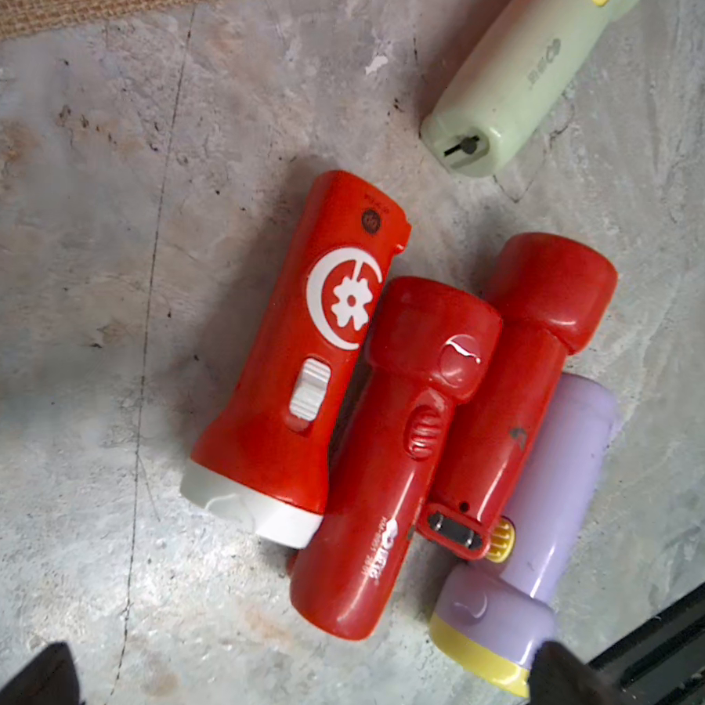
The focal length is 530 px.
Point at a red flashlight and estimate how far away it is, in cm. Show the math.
Position in the image: (433, 334)
Edges: (325, 631), (452, 287)
Span in the image = √((452 − 325)² + (631 − 287)²) = 367 px
Actual span ≈ 12.0 cm
Depth = focal length × actual span / span in the image = 530 × 12.0 / 367 = 17.3 cm
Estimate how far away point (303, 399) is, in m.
0.17
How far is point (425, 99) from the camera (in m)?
0.22
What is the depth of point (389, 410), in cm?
18.6
